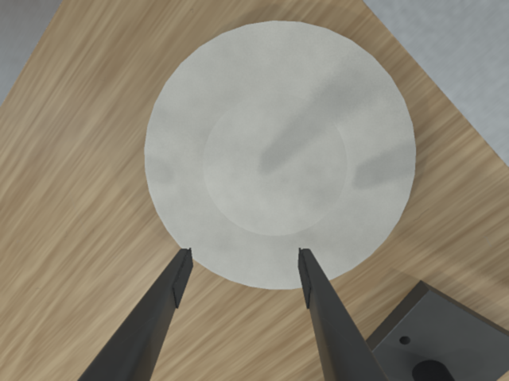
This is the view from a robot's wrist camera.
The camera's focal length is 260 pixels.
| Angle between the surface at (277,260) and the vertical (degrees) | 73 |
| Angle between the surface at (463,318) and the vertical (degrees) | 90 |
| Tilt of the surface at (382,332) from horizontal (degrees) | 89 |
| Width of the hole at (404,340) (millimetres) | 10 |
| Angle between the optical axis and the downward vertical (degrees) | 16 |
